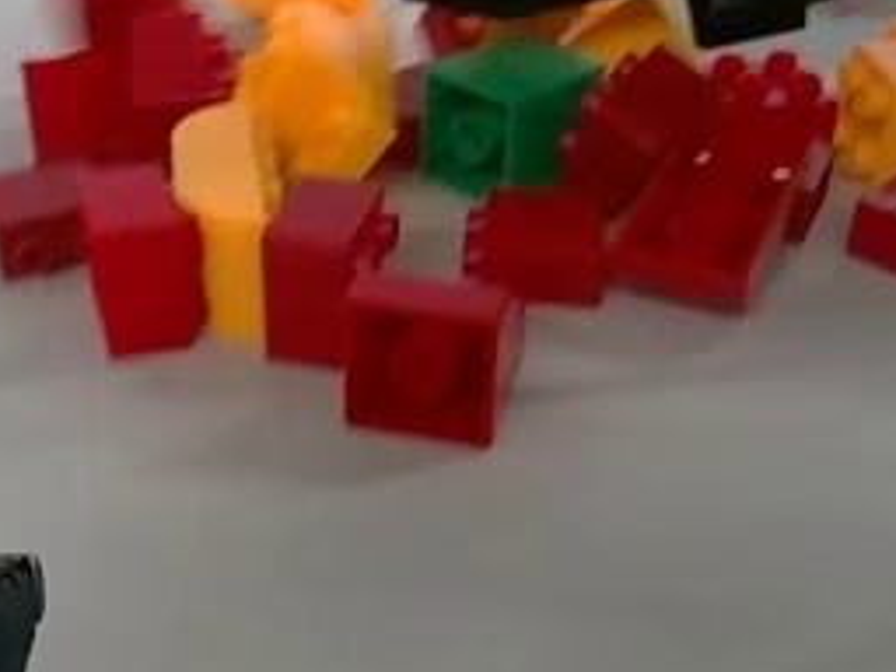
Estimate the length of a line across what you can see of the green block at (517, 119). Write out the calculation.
Actual size ≈ 4.0 cm
Edge pixels: (421, 119), (575, 119)
Size in pixels = 575 - 421 = 154 px
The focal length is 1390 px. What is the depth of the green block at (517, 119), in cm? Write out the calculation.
Distance = focal length * actual size / size in pixels = 1390 * 4.0 / 154 = 36.1 cm
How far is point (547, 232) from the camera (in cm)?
31.4
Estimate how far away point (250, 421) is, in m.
0.279
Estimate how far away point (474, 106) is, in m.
0.347
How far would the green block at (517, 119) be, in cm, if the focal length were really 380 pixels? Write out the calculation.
Distance = focal length * actual size / size in pixels = 380 * 4.0 / 154 = 9.9 cm
